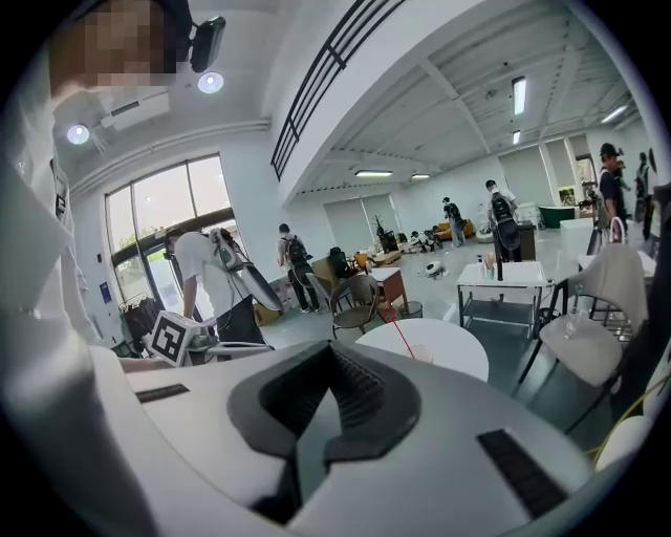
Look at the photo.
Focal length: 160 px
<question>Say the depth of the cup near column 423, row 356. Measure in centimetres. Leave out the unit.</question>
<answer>36.4</answer>
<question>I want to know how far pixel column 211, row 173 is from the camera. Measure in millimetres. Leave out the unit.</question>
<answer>3294</answer>
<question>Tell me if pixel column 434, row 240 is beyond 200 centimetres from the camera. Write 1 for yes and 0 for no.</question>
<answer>1</answer>
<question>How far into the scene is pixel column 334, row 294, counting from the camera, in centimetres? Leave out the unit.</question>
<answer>167.8</answer>
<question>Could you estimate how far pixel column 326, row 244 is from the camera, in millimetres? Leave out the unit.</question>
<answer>4614</answer>
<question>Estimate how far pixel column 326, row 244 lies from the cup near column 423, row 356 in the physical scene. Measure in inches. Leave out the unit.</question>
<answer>171.4</answer>
